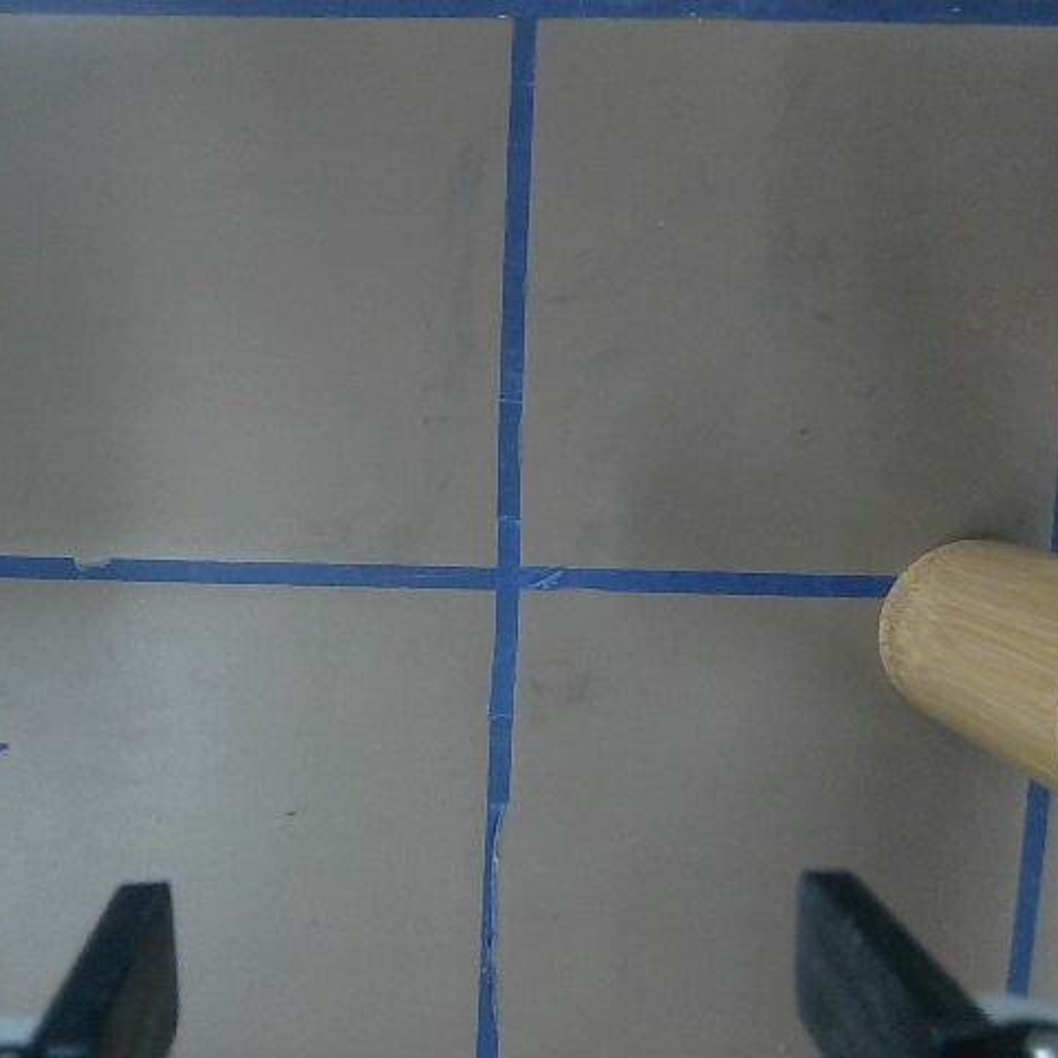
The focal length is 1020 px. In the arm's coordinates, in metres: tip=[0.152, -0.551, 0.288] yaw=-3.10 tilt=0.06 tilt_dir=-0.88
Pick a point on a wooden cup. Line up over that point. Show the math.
Wooden cup: at (1003, 682)
Going straight down, the gripper lands at: (457, 631)
Gap right in the picture ≈ 0.184 m
Gap up in the picture ≈ -0.006 m
Picture right, in the arm's axes = (cos(yaw), sin(yaw)) = (cos(-3.10), sin(-3.10)) = (-0.999, -0.042)
Picture up, in the arm's axes = (-sin(yaw), cos(yaw)) = (0.042, -0.999)
Move = gap right * picture right + gap up * picture up = 0.184 * (-0.999, -0.042) + (-0.006) * (0.042, -0.999) = (-0.184, -0.002) m
Goal = tip + move = (0.152, -0.551) + (-0.184, -0.002) = (-0.032, -0.553) m
Length of the move = sqrt((-0.184)^2 + (-0.002)^2) = 0.184 m
Lined up to begin with (within 0.02 m)? 0.184 >= 0.02, so no
